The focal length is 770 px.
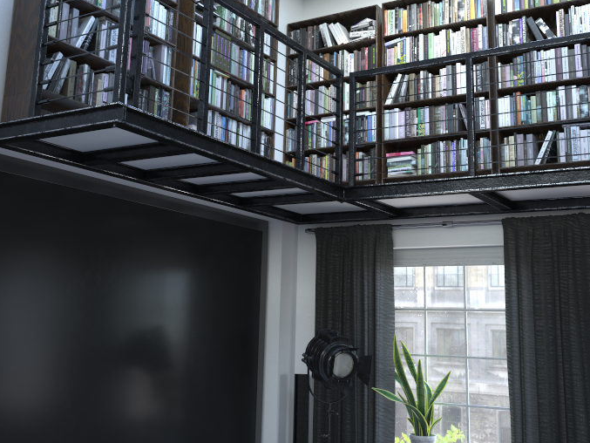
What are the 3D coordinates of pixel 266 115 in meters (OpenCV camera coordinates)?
(-0.22, -0.79, 5.75)

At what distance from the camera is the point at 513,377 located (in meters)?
5.45

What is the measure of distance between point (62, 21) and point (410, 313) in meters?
3.57

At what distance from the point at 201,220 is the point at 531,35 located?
278 centimetres

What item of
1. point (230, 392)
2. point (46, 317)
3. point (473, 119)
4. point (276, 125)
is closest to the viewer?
point (46, 317)

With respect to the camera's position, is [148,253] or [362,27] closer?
[148,253]

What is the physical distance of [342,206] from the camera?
6.05 meters

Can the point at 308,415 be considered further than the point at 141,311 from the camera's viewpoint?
Yes

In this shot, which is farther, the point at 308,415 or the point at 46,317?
the point at 308,415

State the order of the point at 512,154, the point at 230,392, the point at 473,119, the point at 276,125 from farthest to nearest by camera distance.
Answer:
the point at 276,125
the point at 230,392
the point at 512,154
the point at 473,119

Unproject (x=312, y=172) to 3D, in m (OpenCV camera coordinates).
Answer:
(0.14, -0.40, 6.29)

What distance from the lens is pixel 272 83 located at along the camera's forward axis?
5848 mm

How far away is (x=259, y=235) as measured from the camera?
6.30 m

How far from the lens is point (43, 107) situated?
4.21 metres

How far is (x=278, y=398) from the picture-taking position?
6.21 m

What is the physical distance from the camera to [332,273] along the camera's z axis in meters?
6.25

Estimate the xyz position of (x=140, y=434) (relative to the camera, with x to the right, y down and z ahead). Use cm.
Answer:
(-98, 135, 502)

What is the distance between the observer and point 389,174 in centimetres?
591

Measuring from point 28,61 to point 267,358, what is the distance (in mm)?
3245

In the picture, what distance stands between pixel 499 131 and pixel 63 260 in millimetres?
3126

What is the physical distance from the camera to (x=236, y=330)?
5965 mm

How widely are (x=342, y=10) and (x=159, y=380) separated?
11.5ft

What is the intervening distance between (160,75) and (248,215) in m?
1.73
